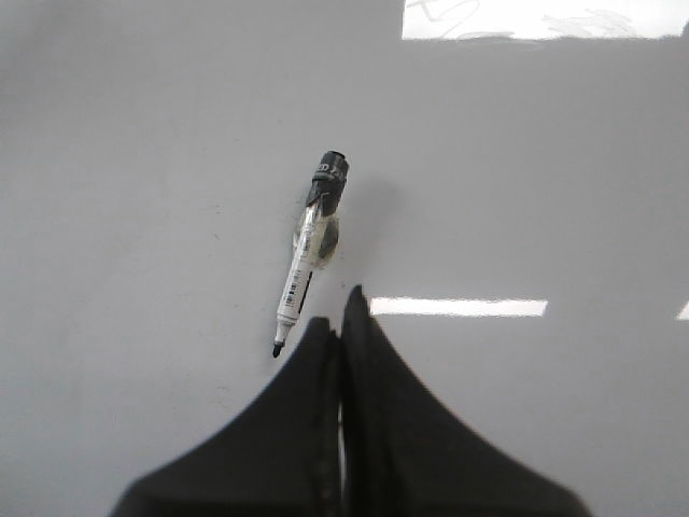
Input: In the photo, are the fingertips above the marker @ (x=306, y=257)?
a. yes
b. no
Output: b.
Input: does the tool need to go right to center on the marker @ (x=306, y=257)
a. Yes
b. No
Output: b.
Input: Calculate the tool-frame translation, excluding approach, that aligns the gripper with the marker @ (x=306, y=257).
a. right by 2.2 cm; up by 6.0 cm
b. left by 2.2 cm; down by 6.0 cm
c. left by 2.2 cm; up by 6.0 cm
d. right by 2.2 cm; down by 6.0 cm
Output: b.
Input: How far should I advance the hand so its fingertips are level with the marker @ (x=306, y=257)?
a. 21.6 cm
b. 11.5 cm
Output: a.
